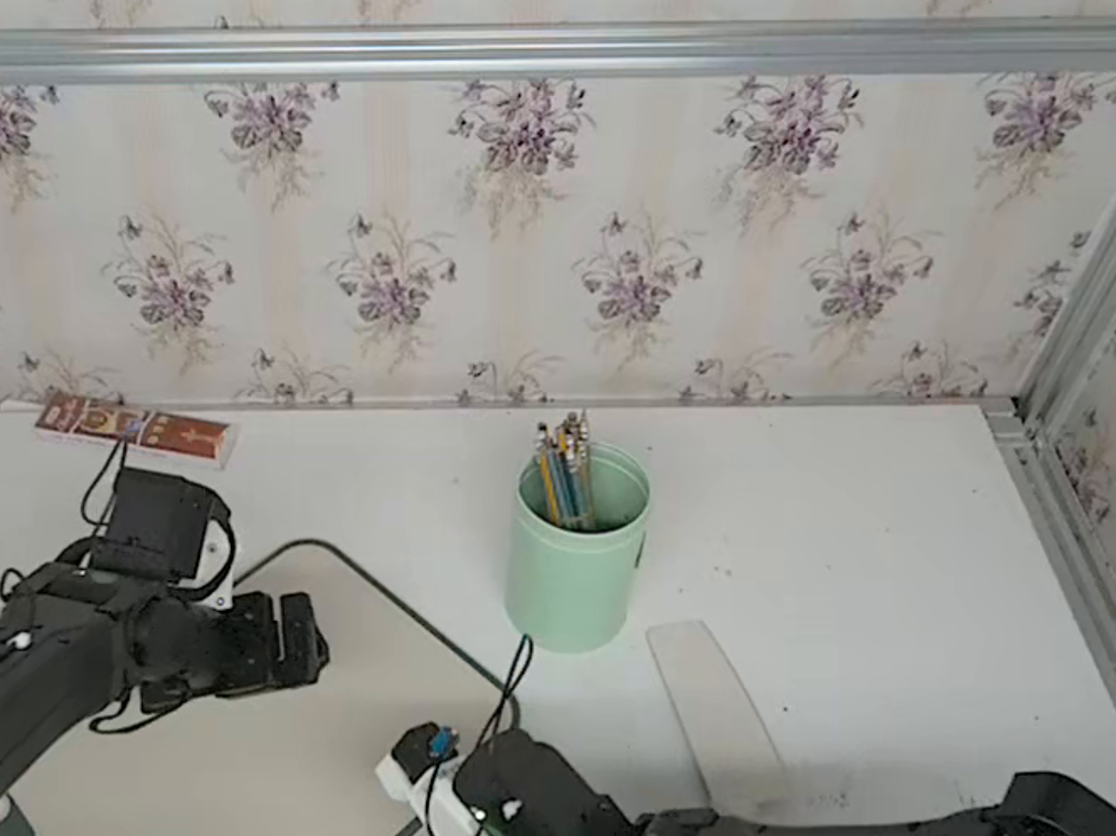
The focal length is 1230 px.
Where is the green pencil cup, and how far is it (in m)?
(569, 587), 1.016 m
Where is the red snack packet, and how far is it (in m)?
(64, 416), 1.205 m
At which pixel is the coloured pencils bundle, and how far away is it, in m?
(563, 456), 0.954 m
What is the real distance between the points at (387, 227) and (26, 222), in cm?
32.8
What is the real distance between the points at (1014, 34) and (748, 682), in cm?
55.1
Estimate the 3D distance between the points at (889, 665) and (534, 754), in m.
0.48
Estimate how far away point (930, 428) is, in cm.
124.8
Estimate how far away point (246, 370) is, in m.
1.24
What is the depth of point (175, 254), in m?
1.15
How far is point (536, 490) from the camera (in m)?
0.98
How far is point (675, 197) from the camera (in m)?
1.11
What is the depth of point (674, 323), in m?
1.21
